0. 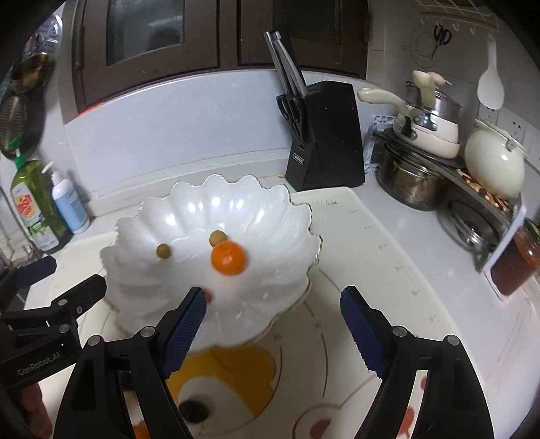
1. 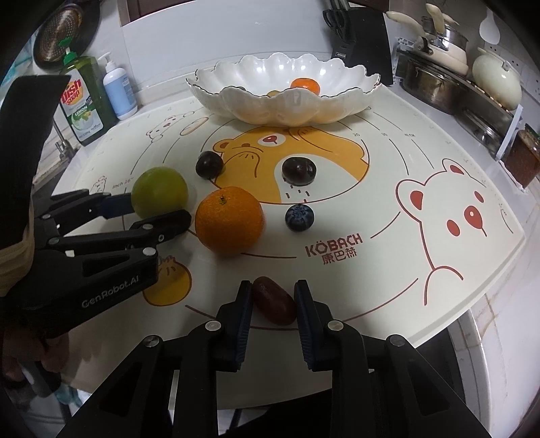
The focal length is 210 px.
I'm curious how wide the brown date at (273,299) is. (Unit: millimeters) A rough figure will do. 18 mm
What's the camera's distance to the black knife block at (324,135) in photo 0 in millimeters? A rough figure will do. 336 mm
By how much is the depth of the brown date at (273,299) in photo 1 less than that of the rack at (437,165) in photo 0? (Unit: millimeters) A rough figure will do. 186 mm
